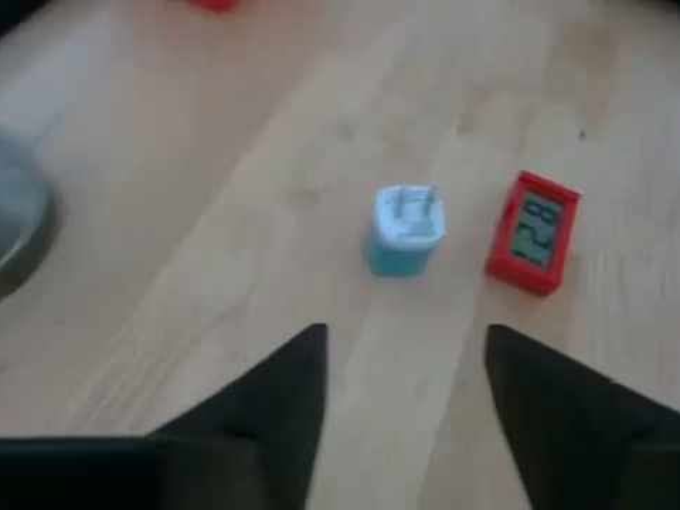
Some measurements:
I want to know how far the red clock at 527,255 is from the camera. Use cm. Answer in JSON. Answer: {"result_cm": 22.6}
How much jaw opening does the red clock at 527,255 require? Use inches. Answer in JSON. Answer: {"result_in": 1.4}
